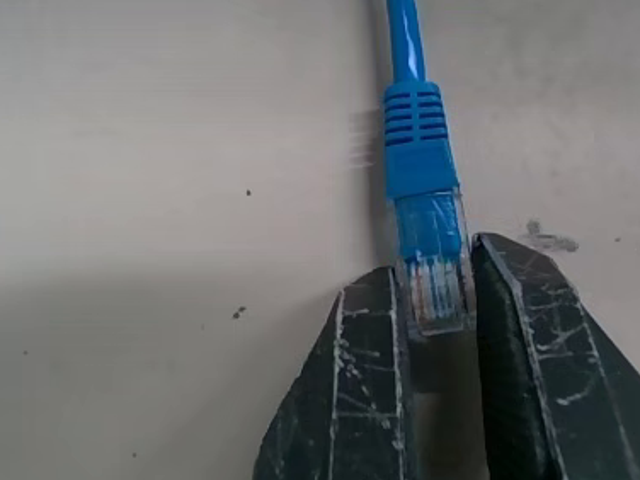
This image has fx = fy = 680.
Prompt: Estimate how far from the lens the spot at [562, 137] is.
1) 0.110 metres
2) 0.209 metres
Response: 1)

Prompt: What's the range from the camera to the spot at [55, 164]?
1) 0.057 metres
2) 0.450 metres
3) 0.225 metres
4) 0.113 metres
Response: 4)

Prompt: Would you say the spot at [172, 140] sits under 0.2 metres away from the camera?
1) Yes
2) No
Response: 1)

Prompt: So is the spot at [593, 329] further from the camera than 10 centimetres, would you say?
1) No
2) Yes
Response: 1)

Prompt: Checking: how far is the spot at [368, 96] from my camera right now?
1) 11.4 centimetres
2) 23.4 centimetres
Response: 1)

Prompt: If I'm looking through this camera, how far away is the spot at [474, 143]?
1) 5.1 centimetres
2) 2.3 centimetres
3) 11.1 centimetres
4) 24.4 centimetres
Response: 3)

